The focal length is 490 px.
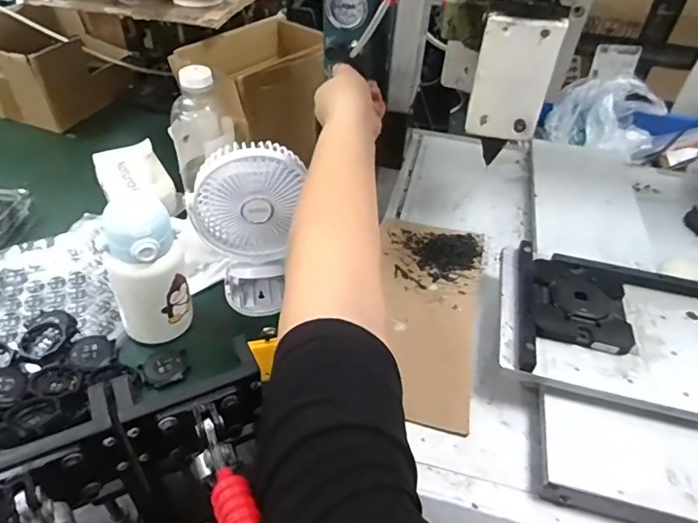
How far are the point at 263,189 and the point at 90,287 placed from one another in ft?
0.900

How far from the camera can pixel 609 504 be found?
1.132 feet

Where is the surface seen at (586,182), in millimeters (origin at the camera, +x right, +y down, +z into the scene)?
(297, -99, 621)

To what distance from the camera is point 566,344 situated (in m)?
0.408

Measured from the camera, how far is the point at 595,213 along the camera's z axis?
0.583m

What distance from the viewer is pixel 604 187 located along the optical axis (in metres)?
0.617

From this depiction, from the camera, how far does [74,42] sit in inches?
36.41

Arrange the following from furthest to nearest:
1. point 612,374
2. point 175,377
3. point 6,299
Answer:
point 6,299, point 175,377, point 612,374

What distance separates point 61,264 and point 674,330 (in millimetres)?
720

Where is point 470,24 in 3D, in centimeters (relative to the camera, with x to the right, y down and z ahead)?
(9.8, -19.0, 39.7)

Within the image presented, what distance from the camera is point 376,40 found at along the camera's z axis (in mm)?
550

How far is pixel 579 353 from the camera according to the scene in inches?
15.88

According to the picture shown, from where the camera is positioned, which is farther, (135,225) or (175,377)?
(175,377)

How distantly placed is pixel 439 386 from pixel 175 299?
1.063 ft

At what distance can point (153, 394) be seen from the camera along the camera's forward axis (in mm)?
559

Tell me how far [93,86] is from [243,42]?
0.378 meters

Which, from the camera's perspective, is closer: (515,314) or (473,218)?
(515,314)

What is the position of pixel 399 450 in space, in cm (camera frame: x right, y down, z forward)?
(2.6, 9.8, 25.5)

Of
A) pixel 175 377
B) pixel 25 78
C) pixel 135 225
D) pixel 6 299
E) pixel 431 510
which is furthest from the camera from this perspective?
pixel 25 78

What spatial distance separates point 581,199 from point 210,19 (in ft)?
1.850

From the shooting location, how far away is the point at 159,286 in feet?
1.790

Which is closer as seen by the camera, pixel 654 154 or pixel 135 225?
pixel 135 225

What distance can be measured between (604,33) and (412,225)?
2.121 feet
